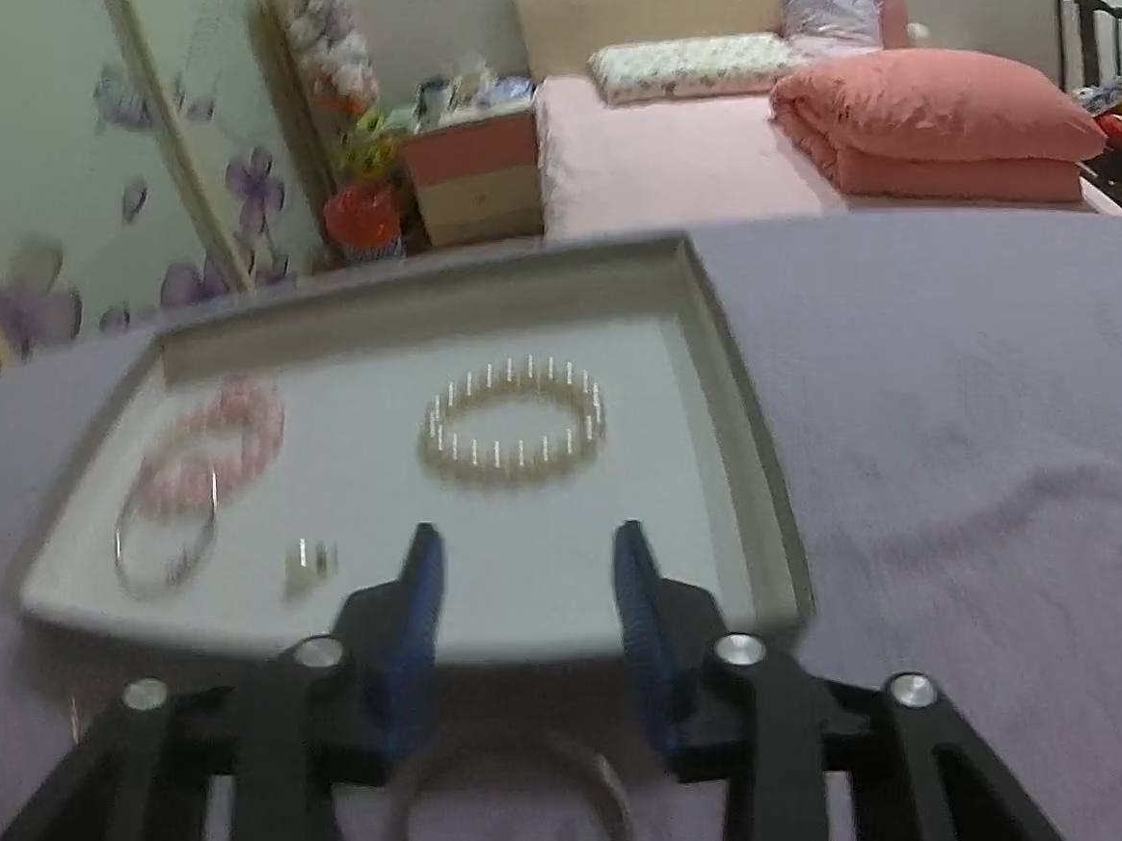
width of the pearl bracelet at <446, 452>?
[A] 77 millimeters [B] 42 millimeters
[A] 77 millimeters
